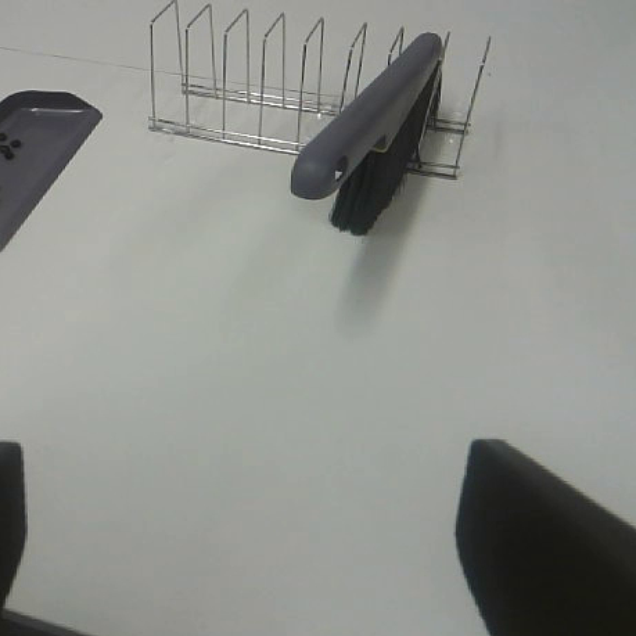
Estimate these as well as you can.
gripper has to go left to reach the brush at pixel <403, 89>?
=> no
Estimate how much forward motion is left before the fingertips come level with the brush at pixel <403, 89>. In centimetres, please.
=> roughly 41 cm
